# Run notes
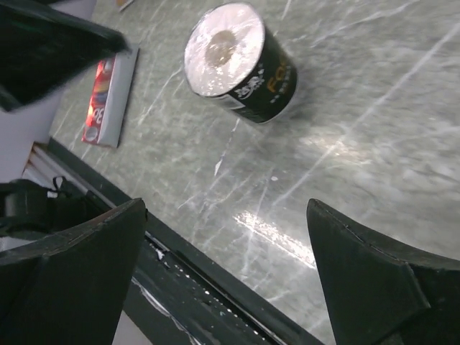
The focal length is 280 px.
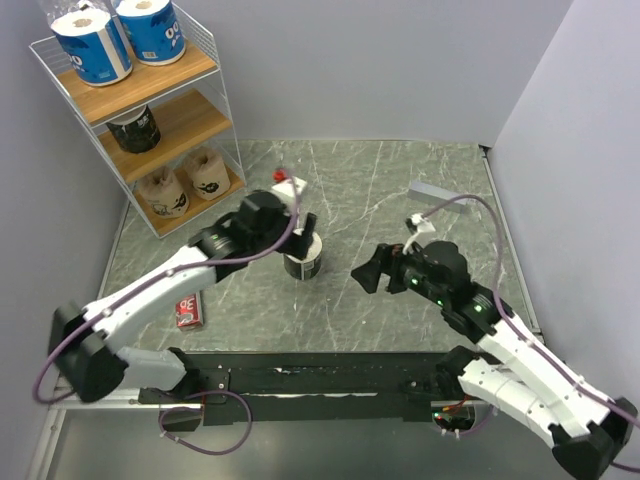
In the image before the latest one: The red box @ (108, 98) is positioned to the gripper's left.
